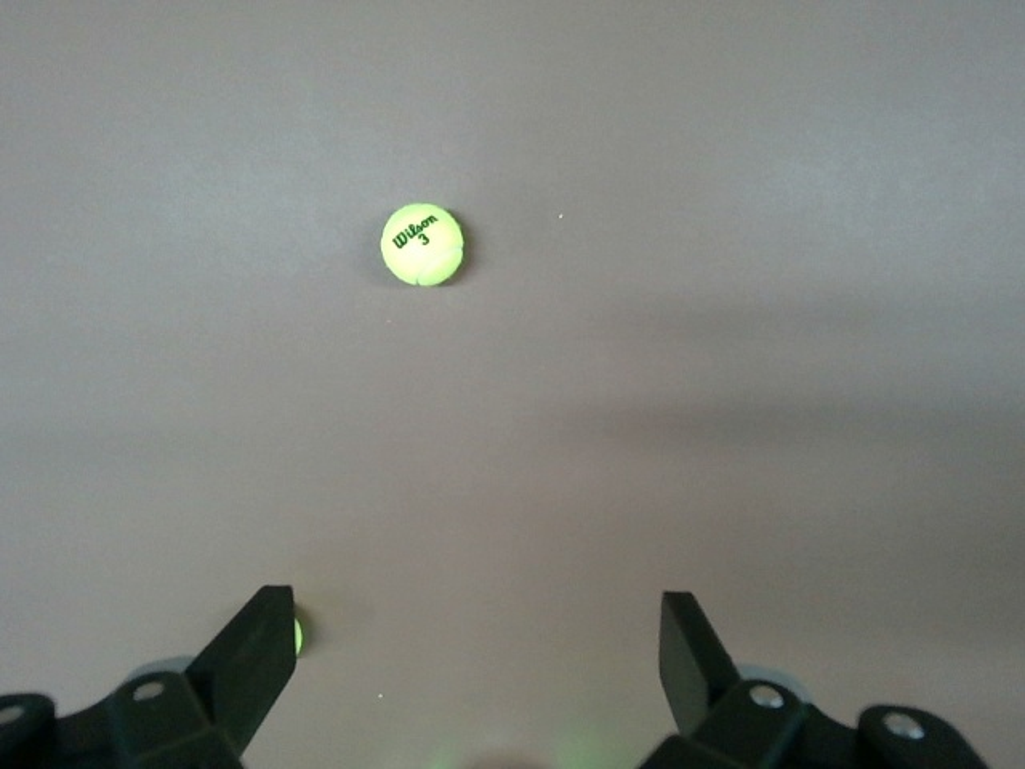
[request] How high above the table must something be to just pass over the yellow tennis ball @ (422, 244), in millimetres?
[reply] 63
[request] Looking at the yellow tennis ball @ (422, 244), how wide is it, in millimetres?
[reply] 67
